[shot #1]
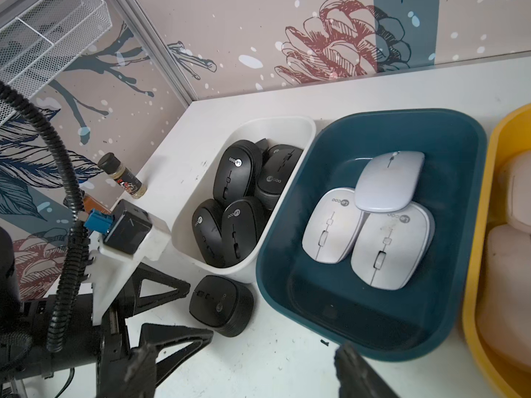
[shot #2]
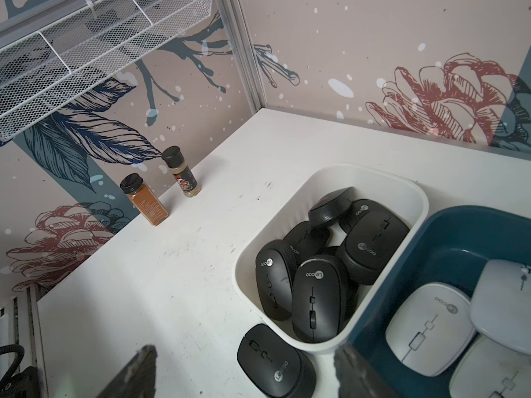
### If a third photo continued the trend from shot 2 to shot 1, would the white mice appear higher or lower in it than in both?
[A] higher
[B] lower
A

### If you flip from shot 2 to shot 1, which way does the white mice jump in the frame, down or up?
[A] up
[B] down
A

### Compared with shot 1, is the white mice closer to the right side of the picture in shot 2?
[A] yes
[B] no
A

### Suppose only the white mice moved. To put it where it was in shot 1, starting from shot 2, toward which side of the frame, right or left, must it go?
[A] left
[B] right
A

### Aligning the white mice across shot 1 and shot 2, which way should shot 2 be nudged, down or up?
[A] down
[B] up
B

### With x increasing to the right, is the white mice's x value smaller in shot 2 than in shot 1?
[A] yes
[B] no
B

